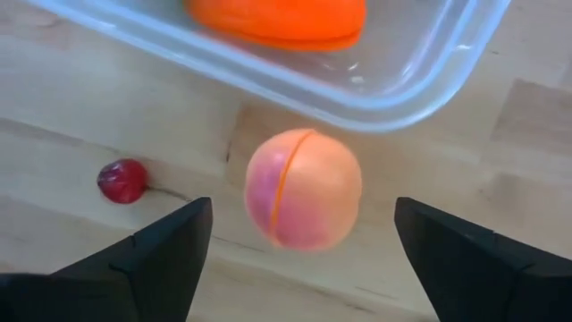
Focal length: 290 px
Hand placement for shoving the small red cherry @ (123, 177) toward the gripper: left or right side of it, from the camera's view?

Left.

Which side edge of the image, right or left, would the small red cherry @ (123, 177) reach if pushed sideways along the longest route out?

Right.

